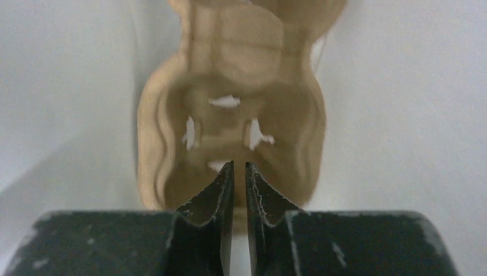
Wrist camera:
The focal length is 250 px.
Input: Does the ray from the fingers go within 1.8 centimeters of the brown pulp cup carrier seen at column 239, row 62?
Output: nope
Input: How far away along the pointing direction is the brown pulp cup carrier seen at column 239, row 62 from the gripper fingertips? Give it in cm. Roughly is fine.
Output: 6 centimeters from the fingertips.
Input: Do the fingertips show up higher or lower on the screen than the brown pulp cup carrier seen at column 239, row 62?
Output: The fingertips are lower in the shot.
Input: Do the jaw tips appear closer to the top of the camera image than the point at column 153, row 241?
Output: Yep.
